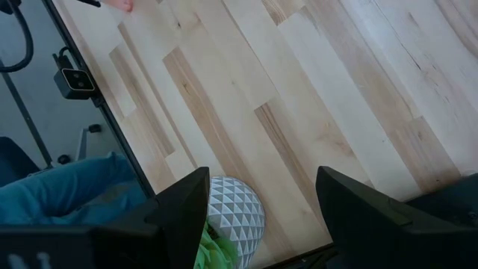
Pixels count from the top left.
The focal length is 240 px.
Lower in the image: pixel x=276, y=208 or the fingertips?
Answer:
pixel x=276, y=208
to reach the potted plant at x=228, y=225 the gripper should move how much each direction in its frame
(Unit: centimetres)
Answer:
2.6 left, then 12.5 down, then 11.4 forward
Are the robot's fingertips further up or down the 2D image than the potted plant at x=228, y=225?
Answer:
up
